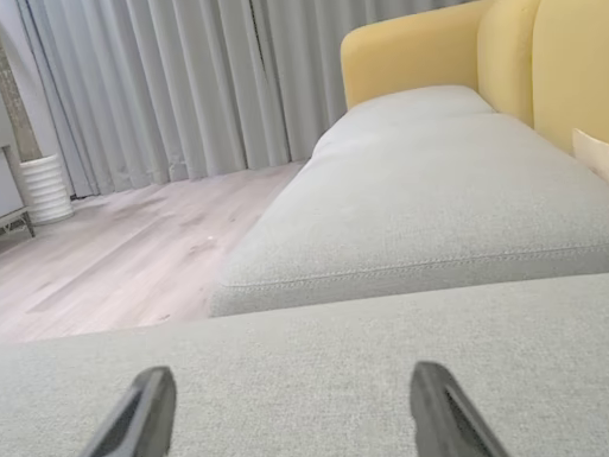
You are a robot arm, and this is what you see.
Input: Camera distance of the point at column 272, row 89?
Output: That's 3.99 meters.
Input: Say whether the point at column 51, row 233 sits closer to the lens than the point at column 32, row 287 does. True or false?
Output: False
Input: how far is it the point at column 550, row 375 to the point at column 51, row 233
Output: Close to 3.28 meters.
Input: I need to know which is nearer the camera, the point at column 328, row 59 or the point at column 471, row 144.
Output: The point at column 471, row 144, I think.
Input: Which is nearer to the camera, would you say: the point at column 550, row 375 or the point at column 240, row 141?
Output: That would be the point at column 550, row 375.
